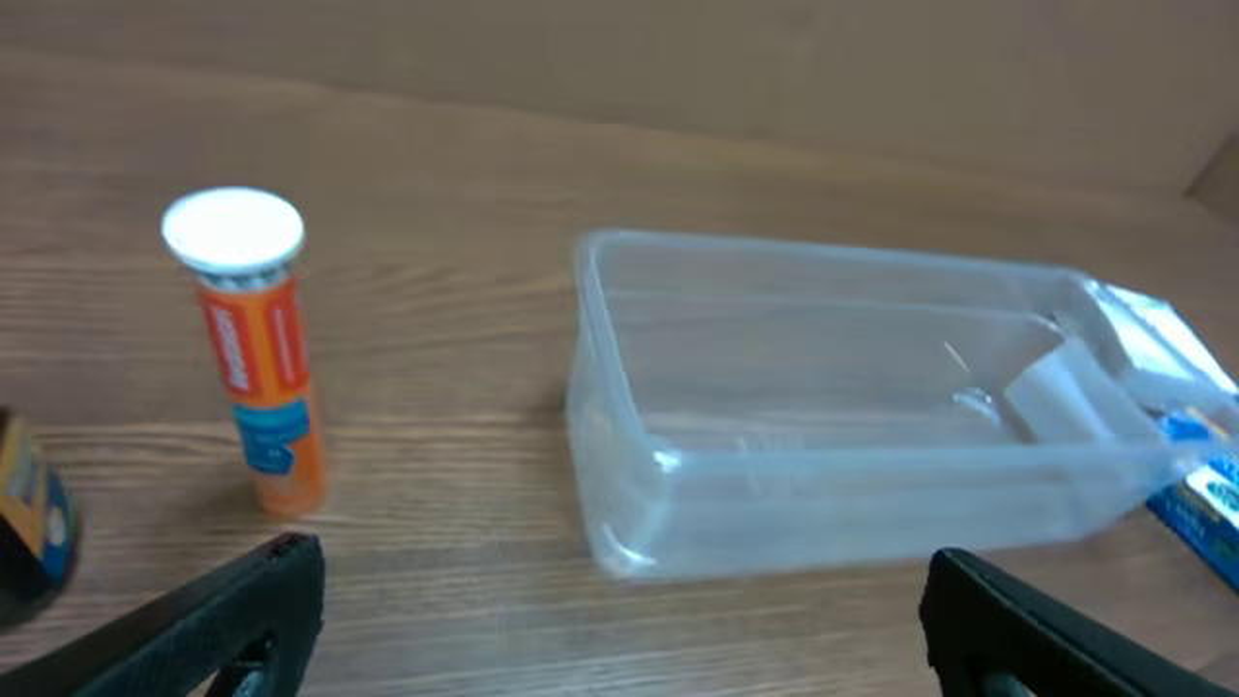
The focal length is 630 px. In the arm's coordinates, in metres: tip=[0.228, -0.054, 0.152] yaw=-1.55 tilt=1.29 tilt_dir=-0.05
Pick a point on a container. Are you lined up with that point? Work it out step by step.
Container: at (848, 405)
Spot straight below the gripper: below the picture
Gap right in the picture ≈ 0.184 m
Gap up in the picture ≈ 0.217 m
Picture right, in the arm's axes = (cos(yaw), sin(yaw)) = (cos(-1.55), sin(-1.55)) = (0.021, -1.000)
Picture up, in the arm's axes = (-sin(yaw), cos(yaw)) = (1.000, 0.021)
Move = gap right * picture right + gap up * picture up = 0.184 * (0.021, -1.000) + 0.217 * (1.000, 0.021) = (0.221, -0.179) m
Target = tip + move = (0.228, -0.054) + (0.221, -0.179) = (0.449, -0.233) m
Distance to move = sqrt(0.221^2 + (-0.179)^2) = 0.284 m
Lined up (within 0.02 m)? 0.284 >= 0.02, so no
